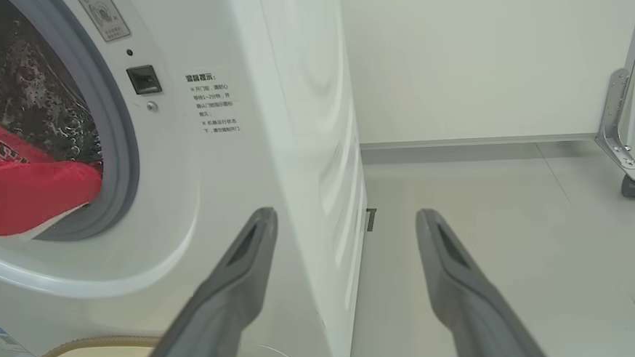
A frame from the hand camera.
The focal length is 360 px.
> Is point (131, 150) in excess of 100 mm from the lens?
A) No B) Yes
B)
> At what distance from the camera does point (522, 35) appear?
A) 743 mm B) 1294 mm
A)
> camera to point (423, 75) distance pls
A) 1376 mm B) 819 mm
B)
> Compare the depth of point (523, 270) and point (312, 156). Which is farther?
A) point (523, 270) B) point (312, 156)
A)
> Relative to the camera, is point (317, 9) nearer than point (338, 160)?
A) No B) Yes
B)
